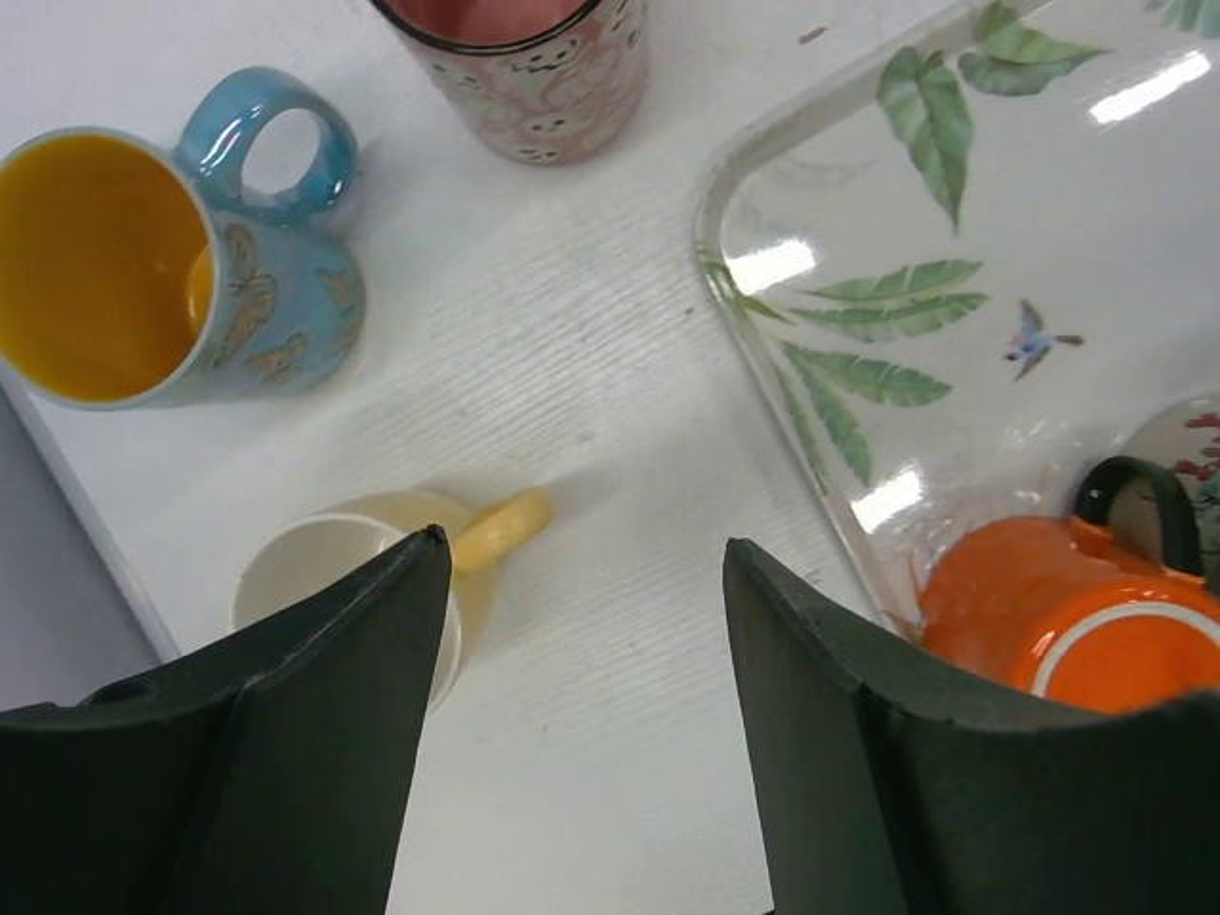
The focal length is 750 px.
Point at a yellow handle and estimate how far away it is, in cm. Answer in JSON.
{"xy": [502, 528], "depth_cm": 25.0}
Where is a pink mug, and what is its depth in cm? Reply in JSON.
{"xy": [544, 75], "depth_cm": 22.6}
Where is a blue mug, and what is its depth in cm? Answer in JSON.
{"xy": [162, 284], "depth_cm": 29.9}
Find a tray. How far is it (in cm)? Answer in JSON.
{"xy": [959, 258], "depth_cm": 30.9}
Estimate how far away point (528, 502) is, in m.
0.255
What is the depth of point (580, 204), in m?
0.324
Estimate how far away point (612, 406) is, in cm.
33.3
